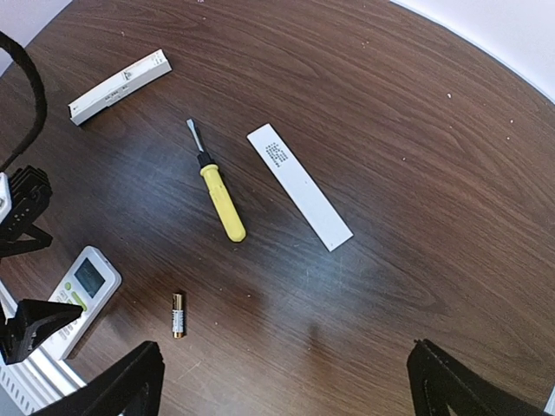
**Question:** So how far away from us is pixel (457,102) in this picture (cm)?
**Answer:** 33.6 cm

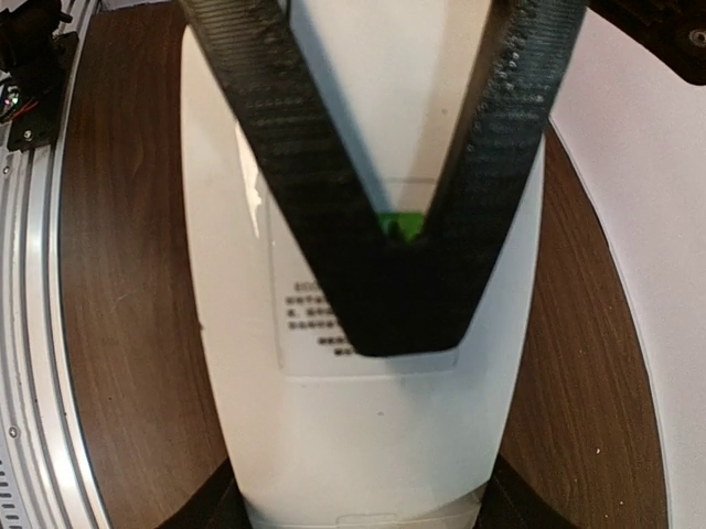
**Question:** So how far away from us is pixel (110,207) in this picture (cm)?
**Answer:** 31.1 cm

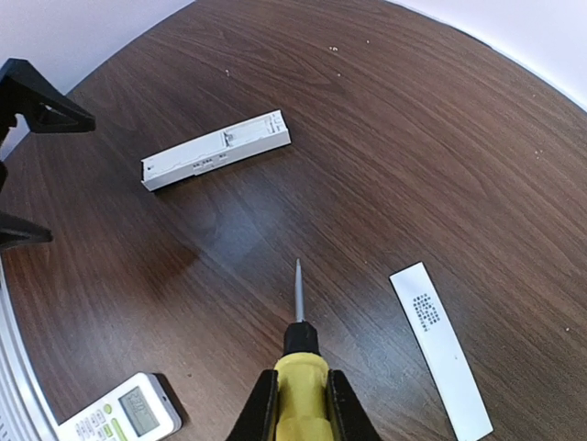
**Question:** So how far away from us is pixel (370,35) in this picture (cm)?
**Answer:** 36.9 cm

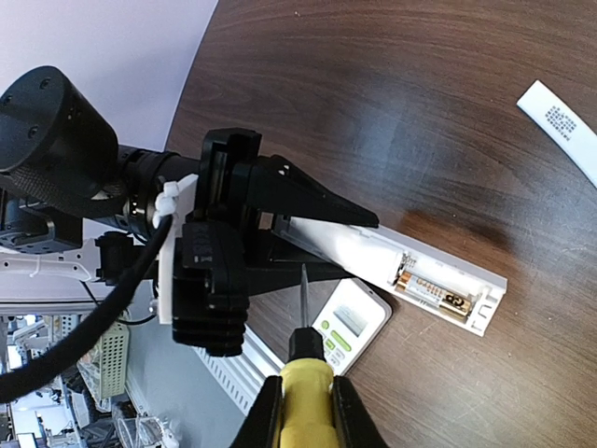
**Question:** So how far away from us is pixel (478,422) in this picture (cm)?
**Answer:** 20.1 cm

